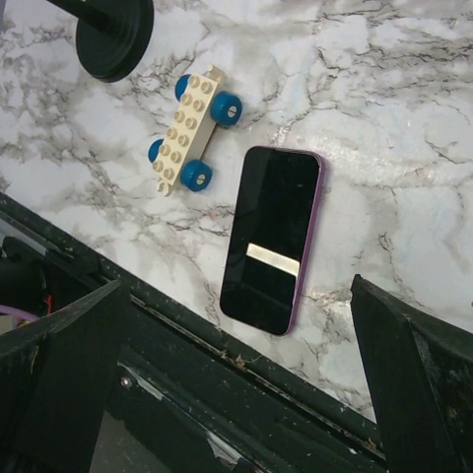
[request] Which horizontal direction does the toy brick car take toward the phone in this image, right or left?
[reply] Right
[request] To place the phone at the toy brick car, would a person move it down or up in the picture?
[reply] Up
